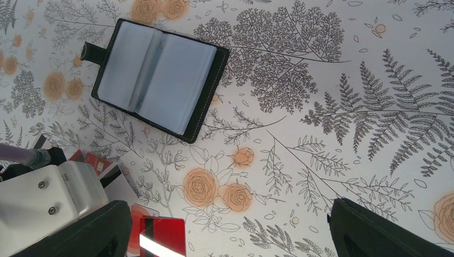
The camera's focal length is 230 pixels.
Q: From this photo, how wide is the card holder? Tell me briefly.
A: It measures about 10.1 centimetres.
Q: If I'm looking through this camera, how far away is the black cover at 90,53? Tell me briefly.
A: The camera is 26.8 centimetres from the black cover at 90,53.
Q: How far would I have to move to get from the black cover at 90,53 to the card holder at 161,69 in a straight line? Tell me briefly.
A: Around 9.3 centimetres, point to point.
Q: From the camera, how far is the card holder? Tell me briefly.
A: About 25.1 centimetres from the camera.
